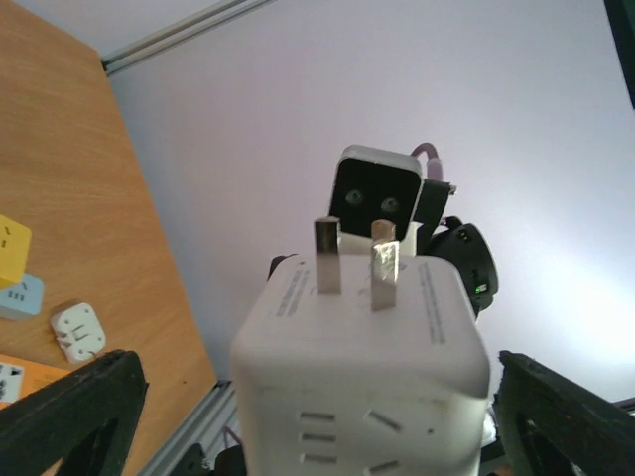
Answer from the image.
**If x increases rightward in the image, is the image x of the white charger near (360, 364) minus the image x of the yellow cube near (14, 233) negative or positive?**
Positive.

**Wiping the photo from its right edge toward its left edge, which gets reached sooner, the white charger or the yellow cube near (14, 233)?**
The white charger.

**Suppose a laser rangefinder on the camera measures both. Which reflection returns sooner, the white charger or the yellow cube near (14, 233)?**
The white charger.

